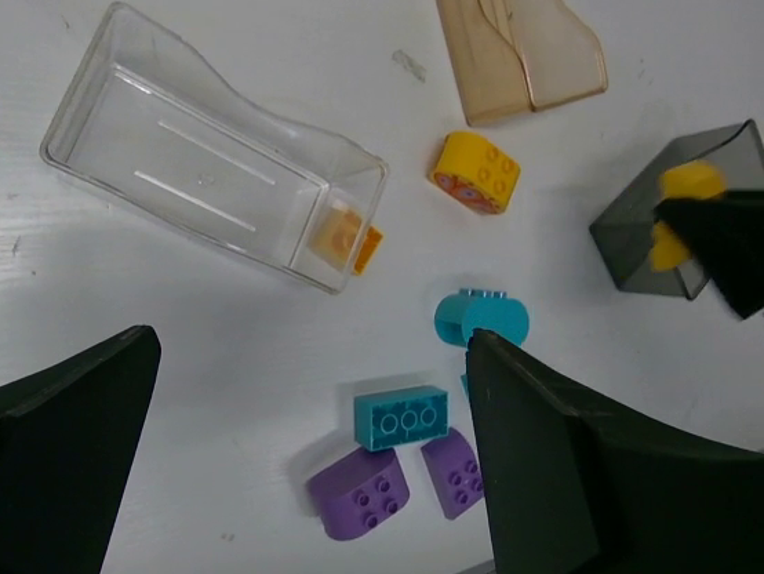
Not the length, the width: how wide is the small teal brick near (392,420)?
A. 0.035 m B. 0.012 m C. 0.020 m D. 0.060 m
A. 0.035 m
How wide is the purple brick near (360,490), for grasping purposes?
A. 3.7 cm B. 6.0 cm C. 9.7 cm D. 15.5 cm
B. 6.0 cm
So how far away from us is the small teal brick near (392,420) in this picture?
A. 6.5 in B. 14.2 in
B. 14.2 in
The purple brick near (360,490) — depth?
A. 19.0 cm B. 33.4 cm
B. 33.4 cm
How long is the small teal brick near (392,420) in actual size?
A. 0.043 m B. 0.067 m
B. 0.067 m
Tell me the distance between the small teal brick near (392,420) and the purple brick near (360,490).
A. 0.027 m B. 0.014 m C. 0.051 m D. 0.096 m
C. 0.051 m
